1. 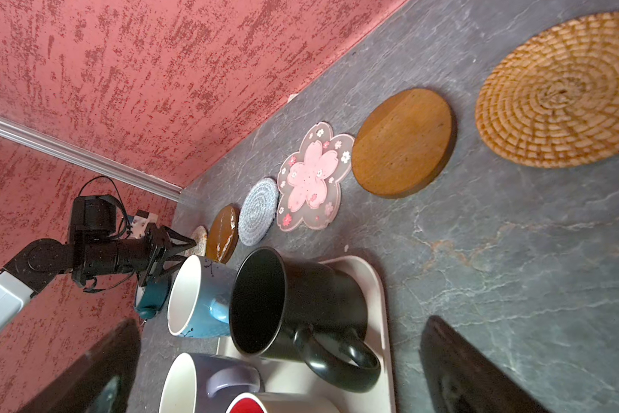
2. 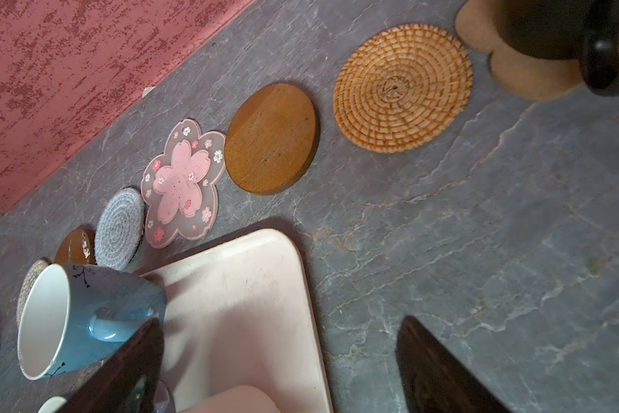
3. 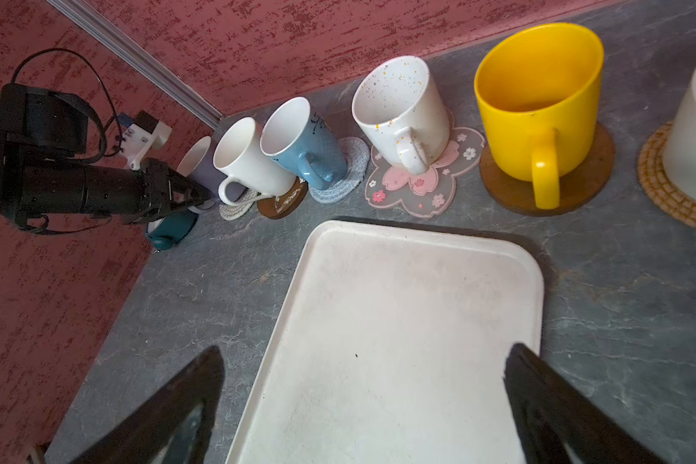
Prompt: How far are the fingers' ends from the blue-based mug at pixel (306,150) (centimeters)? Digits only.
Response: 27.6

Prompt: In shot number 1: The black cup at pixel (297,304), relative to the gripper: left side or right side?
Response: right

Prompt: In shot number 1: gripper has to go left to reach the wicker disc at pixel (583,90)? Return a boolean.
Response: false

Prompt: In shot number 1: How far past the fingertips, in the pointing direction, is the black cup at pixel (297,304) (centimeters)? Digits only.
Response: 8.9

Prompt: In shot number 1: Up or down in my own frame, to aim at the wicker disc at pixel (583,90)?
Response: up

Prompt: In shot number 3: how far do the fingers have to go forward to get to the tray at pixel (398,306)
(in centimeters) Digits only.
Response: 15.8

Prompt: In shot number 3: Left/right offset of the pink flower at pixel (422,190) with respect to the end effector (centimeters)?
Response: right: 7.1

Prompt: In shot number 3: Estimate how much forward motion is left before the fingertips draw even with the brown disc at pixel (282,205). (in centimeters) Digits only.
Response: 33.9

